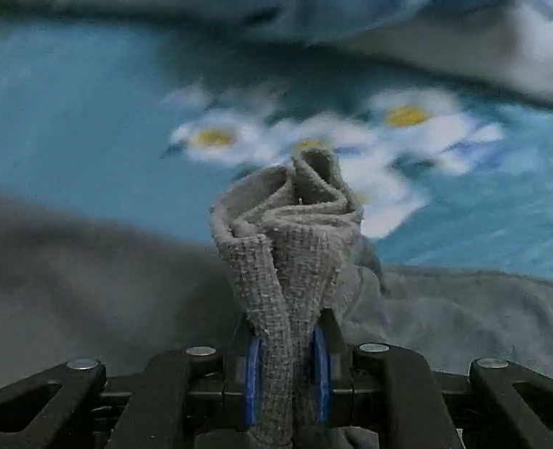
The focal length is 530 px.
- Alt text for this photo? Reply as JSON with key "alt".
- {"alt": "A black gripper pinching a fold of grey fabric above a blue cloth with white daisies"}
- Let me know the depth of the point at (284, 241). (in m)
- 0.123 metres
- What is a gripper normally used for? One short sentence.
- It is used to grasp and hold objects.
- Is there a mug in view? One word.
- No
